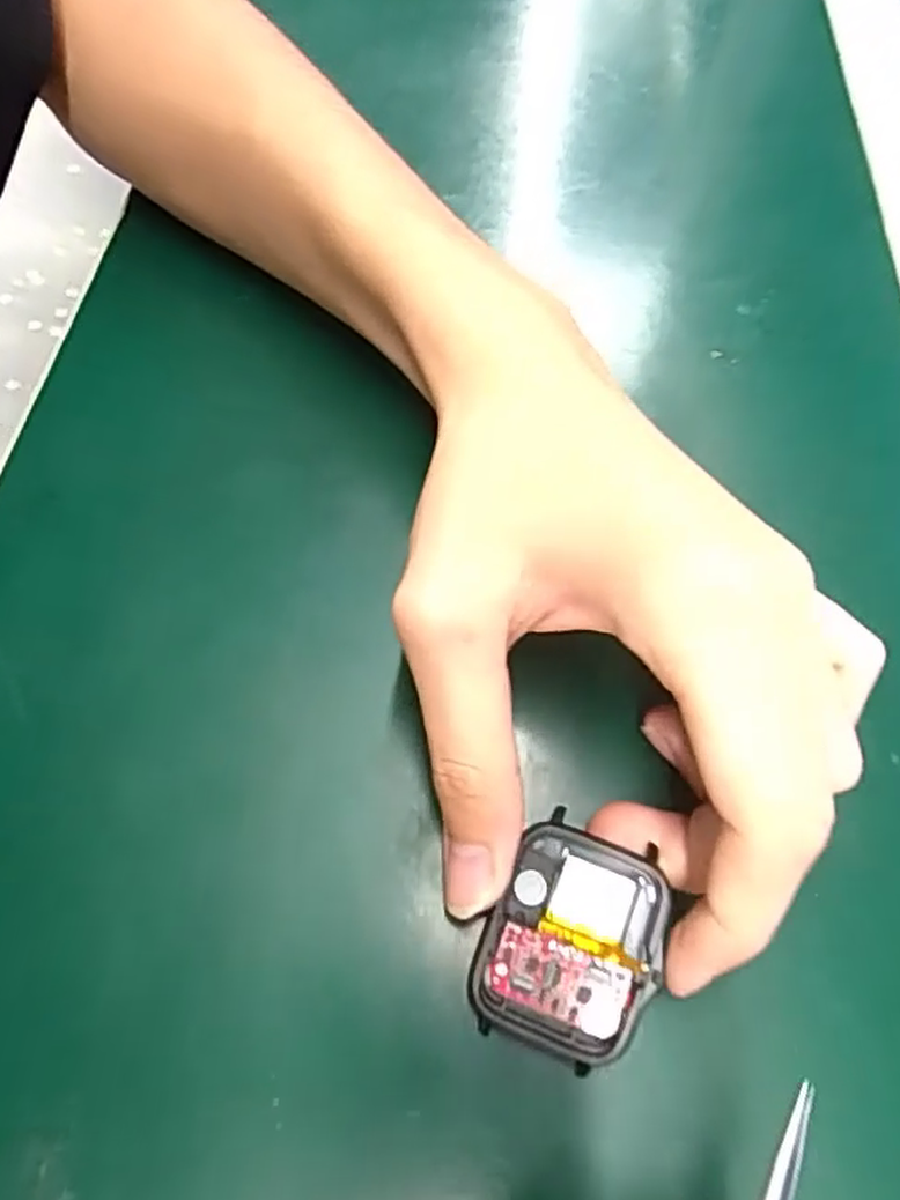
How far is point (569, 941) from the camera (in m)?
0.175
